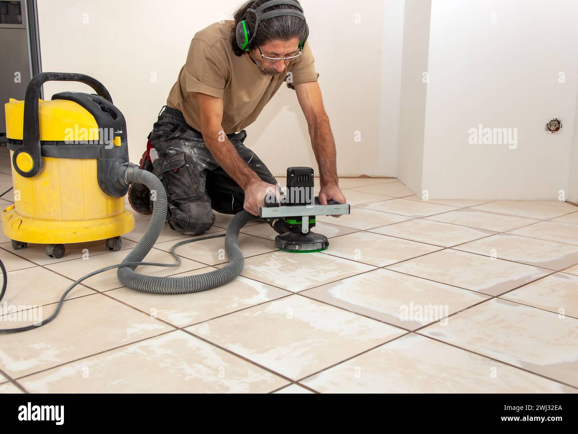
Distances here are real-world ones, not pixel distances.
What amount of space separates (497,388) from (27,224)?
148 cm

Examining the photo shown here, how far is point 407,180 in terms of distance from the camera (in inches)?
130

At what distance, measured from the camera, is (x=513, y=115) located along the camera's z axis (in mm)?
2816

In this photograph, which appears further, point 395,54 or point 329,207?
point 395,54

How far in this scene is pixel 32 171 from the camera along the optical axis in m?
1.66

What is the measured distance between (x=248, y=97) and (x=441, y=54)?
1.23 meters

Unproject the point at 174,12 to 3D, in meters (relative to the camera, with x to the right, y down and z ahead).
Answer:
(-0.72, -1.27, 3.35)

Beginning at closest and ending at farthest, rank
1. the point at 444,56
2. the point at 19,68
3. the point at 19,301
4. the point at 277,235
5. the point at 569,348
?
1. the point at 569,348
2. the point at 19,301
3. the point at 277,235
4. the point at 444,56
5. the point at 19,68

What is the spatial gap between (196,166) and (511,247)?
126cm

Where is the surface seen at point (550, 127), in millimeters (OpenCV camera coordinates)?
(1375, -472, 2819)

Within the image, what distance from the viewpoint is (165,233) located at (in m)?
2.18

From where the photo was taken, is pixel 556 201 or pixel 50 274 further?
pixel 556 201

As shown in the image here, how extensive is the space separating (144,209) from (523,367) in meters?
1.82

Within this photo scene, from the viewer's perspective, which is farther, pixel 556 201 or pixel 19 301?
pixel 556 201

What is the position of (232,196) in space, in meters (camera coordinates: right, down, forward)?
(-0.25, -0.09, 2.38)

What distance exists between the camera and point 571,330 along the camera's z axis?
1249mm

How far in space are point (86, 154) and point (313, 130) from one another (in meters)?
0.91

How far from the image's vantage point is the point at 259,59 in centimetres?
187

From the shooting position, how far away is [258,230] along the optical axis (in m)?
2.25

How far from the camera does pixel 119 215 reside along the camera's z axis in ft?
6.06

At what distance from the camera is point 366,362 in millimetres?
1088

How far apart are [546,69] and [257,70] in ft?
5.41

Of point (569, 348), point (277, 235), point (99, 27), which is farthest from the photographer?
point (99, 27)
